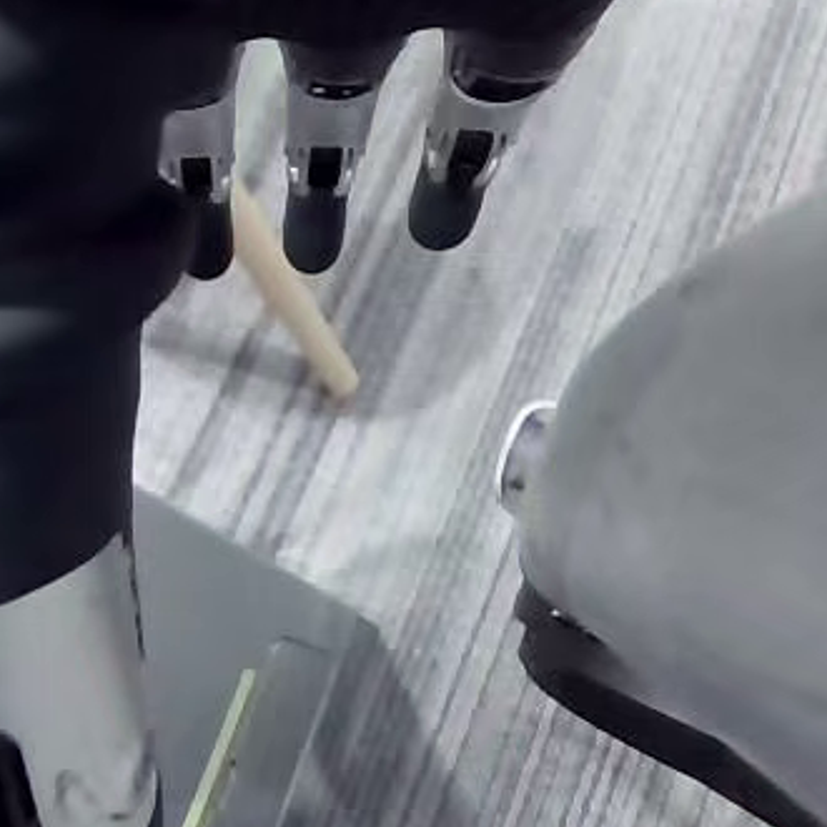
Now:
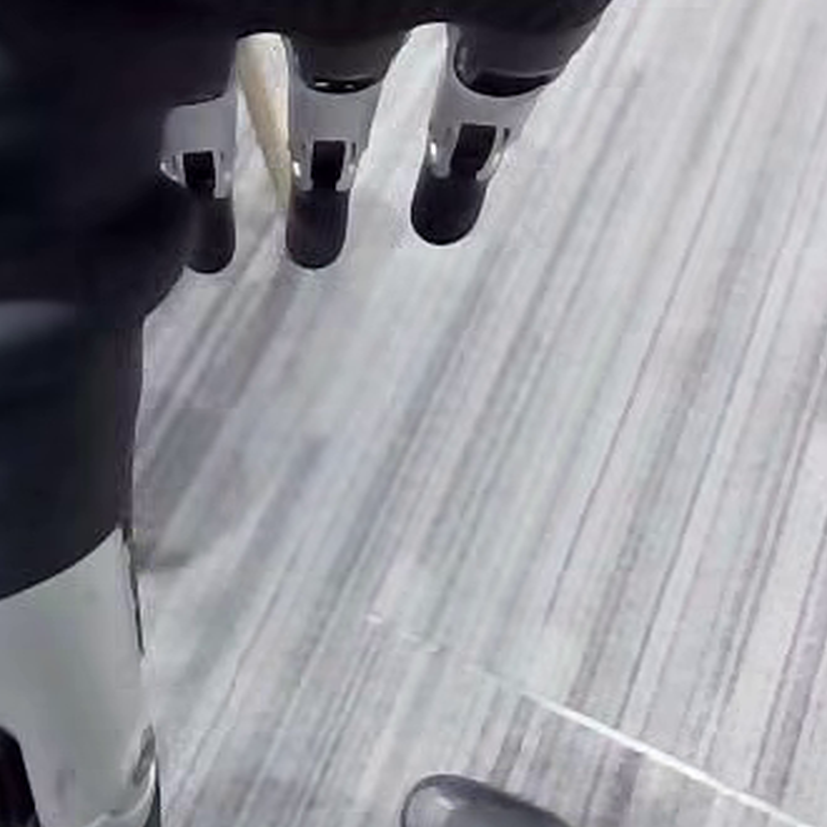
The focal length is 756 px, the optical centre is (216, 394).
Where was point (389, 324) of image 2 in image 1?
[666, 72]
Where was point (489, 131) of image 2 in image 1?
on the gripper
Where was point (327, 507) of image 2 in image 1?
[616, 302]
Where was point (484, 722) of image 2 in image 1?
out of view
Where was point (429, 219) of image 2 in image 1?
on the gripper
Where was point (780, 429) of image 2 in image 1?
out of view
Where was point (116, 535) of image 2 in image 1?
on the gripper
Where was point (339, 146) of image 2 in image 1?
on the gripper
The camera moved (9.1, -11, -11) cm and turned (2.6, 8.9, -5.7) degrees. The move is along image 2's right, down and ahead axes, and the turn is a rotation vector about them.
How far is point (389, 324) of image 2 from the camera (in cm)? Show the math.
Match in image 1: (666, 72)
Lens distortion: small
With the camera's turn undone = (666, 72) rotated by (-2.6, -8.9, 5.7) degrees = (538, 171)
Disparity in y = 171 - 324 = -153 px
Pixels from centre = 171 - 394 = -223 px
Depth = (focal length * move down - pixels from centre * move ahead) / disparity = (756 * (-11) - (-223) * (-11)) / (-153) = (-8316 - 2453) / (-153) = -10769 / (-153) = 70.4 cm
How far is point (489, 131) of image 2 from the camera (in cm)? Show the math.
Match in image 1: it moves with the camera, so can't triangulate
Depth by eye: about 13.8 cm
